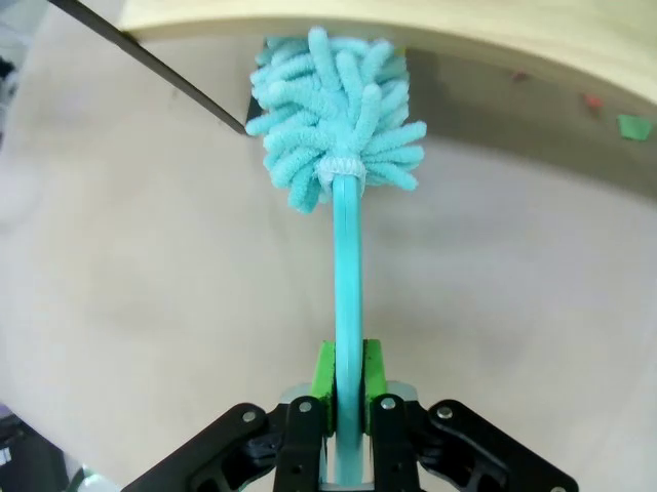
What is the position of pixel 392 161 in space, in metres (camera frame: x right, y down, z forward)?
(0.025, -0.035, 0.136)

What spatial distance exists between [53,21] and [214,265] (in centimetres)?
44.2

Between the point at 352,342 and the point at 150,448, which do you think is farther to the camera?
the point at 150,448

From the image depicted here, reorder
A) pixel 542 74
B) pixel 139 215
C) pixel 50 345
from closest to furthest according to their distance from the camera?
pixel 542 74 < pixel 139 215 < pixel 50 345

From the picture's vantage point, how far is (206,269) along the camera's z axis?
0.291m

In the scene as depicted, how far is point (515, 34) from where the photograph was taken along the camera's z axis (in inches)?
3.81

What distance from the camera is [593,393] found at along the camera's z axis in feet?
0.771

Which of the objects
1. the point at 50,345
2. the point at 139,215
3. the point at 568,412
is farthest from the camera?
the point at 50,345

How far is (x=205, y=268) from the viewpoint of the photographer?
0.953 feet

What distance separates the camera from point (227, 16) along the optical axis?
114mm

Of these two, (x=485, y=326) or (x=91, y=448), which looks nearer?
(x=485, y=326)

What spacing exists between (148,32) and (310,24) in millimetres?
73

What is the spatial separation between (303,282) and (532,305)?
0.175m

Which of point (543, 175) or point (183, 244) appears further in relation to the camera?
point (183, 244)

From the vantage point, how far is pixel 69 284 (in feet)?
1.052

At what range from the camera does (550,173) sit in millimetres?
241

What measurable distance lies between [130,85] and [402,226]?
0.958ft

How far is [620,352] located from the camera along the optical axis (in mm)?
230

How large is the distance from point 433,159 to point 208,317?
21.6 cm

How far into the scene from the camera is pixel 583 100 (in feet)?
0.763

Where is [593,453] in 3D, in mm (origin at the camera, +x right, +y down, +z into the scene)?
(238, 178, 233)

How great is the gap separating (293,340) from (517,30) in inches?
9.79

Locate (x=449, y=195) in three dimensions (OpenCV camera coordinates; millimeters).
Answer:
(89, -43, 257)
